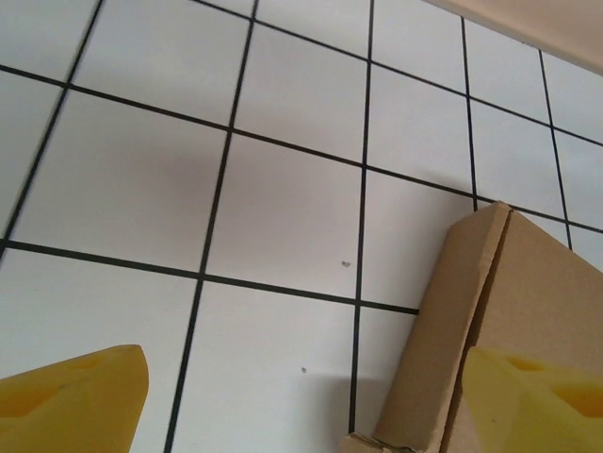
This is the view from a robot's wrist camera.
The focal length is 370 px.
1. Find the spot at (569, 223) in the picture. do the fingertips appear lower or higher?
lower
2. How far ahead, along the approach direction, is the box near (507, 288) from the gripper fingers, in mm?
109
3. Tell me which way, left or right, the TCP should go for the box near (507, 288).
right
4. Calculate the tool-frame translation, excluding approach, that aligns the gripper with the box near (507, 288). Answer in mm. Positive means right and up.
(119, -55)
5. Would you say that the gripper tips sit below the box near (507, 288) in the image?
yes
